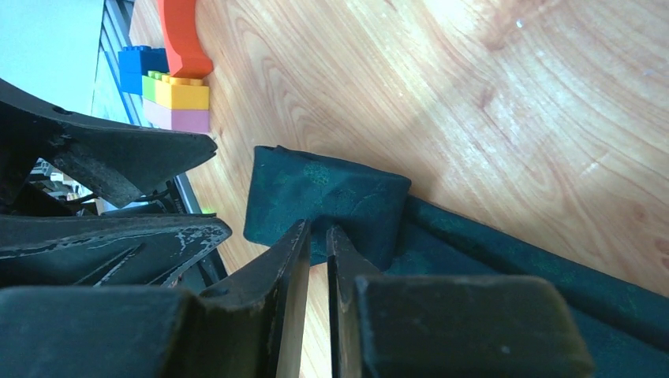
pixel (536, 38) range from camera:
114 mm
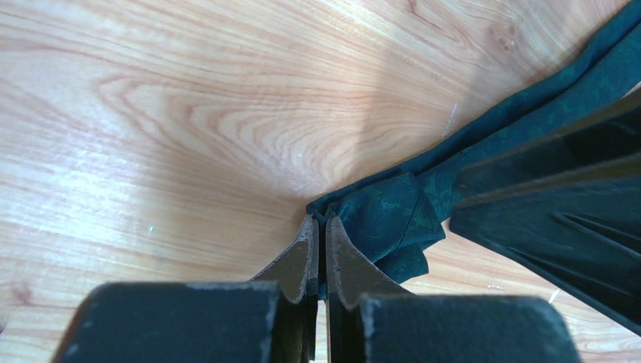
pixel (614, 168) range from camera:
100 mm
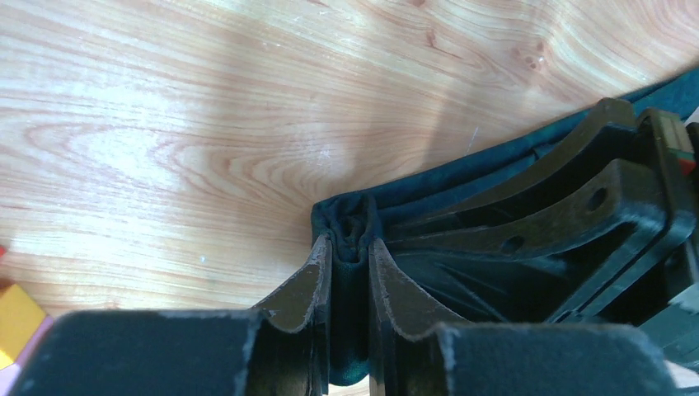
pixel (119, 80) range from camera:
142 mm
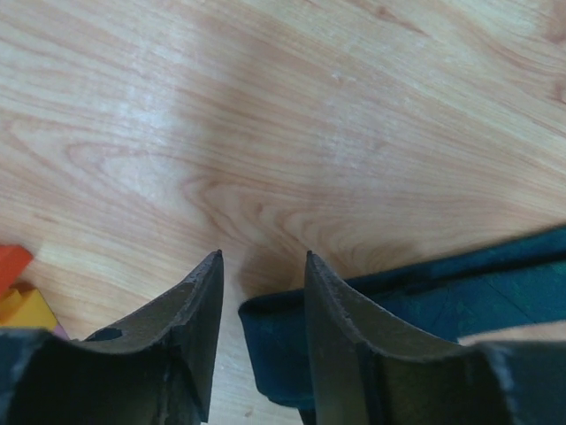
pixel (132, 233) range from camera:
151 mm
